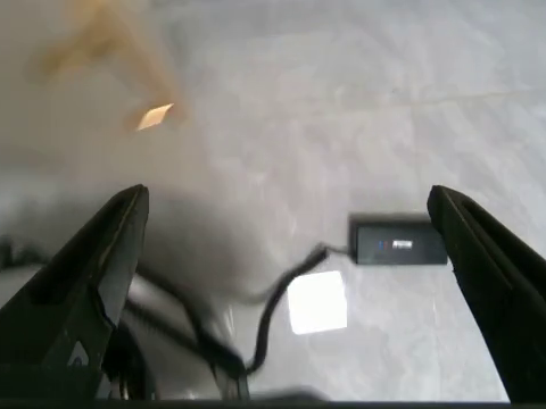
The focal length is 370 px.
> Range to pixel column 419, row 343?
~82.8 centimeters
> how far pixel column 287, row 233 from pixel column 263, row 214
~6.6 centimeters
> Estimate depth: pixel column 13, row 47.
~78.2 centimeters
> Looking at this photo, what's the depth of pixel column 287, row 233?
~80.4 centimeters
